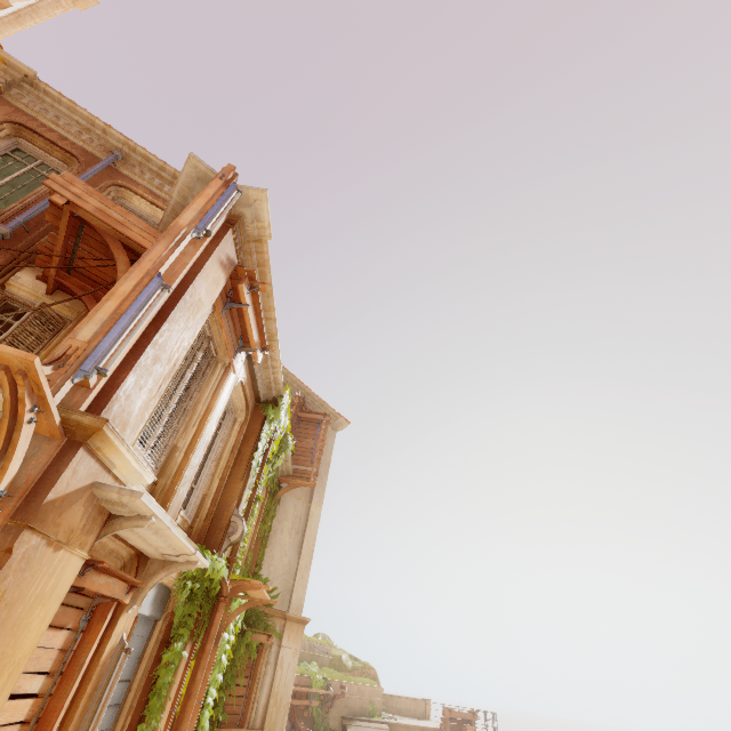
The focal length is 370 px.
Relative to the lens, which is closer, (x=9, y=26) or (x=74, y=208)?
(x=74, y=208)

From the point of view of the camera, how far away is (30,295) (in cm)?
702

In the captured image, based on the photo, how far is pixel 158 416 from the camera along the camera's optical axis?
5.62 metres

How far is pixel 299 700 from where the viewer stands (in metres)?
16.9

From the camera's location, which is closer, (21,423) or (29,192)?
(21,423)

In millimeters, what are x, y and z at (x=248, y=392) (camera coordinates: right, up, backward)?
(-2905, -666, -9070)

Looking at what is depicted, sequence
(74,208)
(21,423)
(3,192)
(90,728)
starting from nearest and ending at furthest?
(21,423) → (90,728) → (74,208) → (3,192)

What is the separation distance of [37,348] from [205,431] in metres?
3.37

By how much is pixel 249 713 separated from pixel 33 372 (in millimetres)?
13144

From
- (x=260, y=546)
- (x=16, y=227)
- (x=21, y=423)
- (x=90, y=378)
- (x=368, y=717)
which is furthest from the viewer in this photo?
(x=368, y=717)

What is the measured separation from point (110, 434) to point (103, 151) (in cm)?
954

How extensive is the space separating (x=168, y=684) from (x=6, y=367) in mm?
6567

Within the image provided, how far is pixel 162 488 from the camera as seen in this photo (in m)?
5.85

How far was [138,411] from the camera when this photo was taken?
4.26 meters

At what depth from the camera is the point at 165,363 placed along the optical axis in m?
4.67

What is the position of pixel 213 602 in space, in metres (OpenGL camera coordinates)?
(-3.09, -4.80, -7.40)

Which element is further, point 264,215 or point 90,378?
point 264,215

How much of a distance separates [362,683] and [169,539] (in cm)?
2366

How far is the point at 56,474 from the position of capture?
10.1 feet

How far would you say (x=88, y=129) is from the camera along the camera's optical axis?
9.25 m

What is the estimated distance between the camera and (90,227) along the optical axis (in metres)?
5.96

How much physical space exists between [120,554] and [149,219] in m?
8.37

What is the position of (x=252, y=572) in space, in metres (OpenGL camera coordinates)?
(-3.73, -6.86, -12.10)
